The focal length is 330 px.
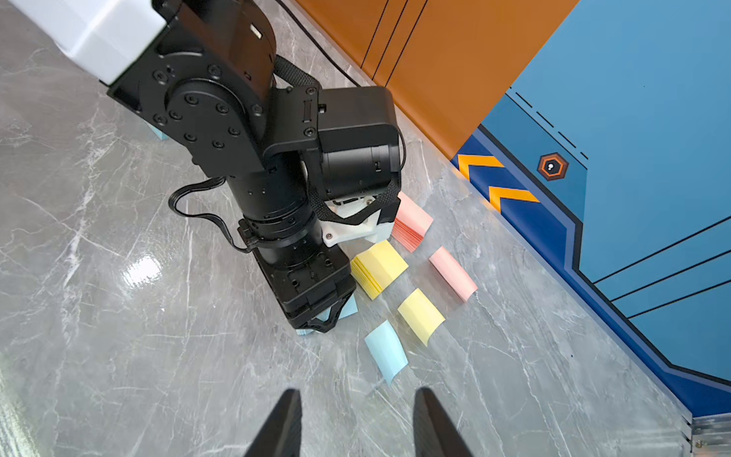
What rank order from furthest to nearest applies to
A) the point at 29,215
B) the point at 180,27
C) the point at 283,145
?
1. the point at 29,215
2. the point at 283,145
3. the point at 180,27

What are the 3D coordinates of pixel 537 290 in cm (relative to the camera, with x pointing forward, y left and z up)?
(55.5, -28.2, -9.4)

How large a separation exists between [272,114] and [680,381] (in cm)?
75.4

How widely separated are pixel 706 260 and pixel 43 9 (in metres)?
0.71

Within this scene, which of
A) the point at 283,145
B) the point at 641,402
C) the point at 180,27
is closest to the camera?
the point at 180,27

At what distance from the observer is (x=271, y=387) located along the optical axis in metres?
0.34

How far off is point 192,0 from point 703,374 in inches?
31.49

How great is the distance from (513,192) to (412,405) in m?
0.41

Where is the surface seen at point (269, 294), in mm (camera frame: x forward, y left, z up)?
(379, 110, -69)

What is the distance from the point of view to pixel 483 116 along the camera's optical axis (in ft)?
1.94

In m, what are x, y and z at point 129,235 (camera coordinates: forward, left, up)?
(0.350, 0.252, -0.007)

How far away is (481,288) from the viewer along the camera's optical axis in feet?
1.68

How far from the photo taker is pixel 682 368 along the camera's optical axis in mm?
564

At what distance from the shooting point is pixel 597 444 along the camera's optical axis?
45.2 cm

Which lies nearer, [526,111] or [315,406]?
[315,406]

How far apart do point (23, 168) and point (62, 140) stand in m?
0.05

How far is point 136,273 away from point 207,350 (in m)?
0.10

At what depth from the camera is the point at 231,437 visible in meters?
0.30

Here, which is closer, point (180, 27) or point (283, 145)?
point (180, 27)

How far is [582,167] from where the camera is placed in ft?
1.73

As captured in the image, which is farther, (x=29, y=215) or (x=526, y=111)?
(x=526, y=111)

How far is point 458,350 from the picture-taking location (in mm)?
441

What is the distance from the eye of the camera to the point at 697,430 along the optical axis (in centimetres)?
57.0
